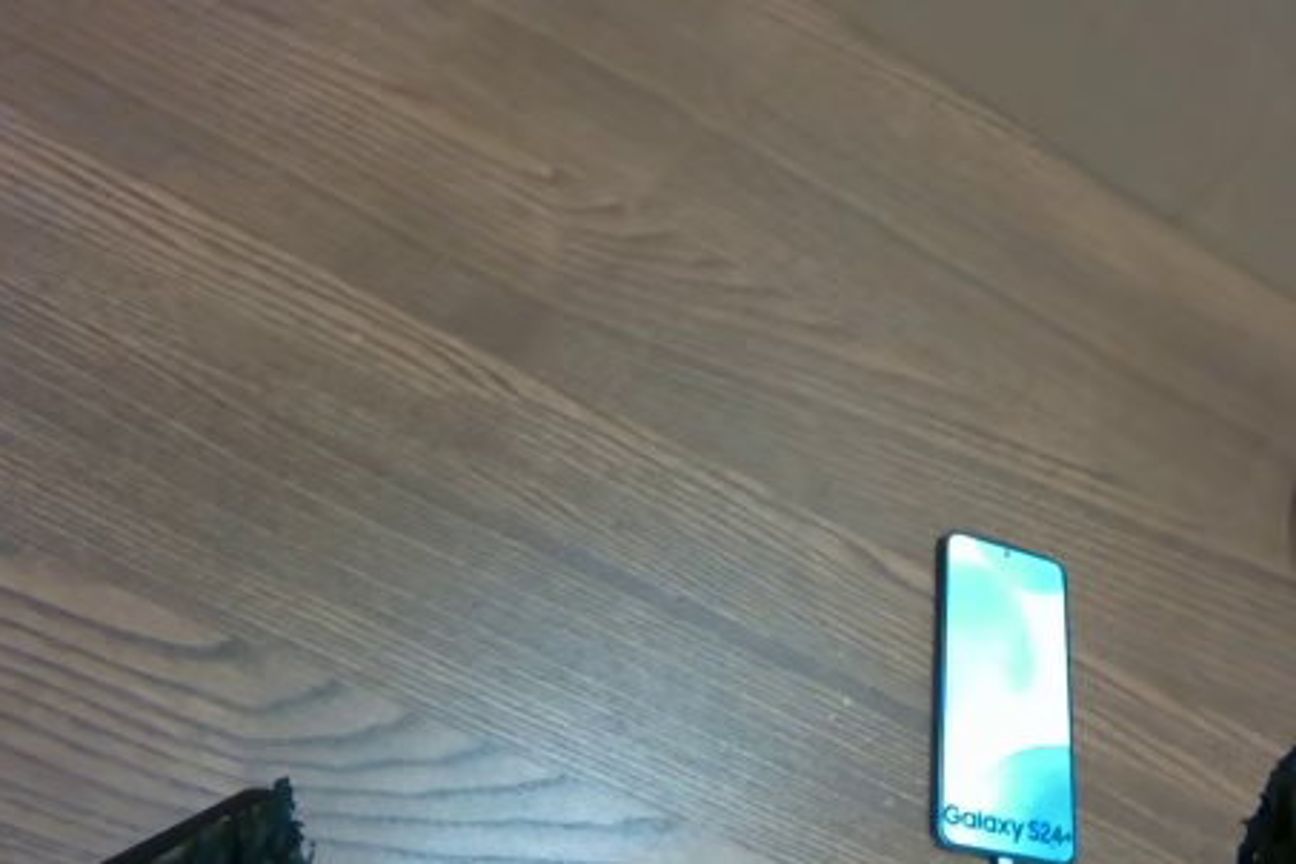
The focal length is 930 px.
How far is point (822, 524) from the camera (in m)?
0.46
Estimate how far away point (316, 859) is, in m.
0.33
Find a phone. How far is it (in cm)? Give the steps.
Position in the image: (1005, 613)
Opposite edges: (1007, 545), (1007, 853)
Apparent size = 853 - 545 = 308 px
Physical size ≈ 15.4 cm
Depth = focal length × physical size / apparent size = 930 × 15.4 / 308 = 46.5 cm
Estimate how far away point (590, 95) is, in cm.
51.1
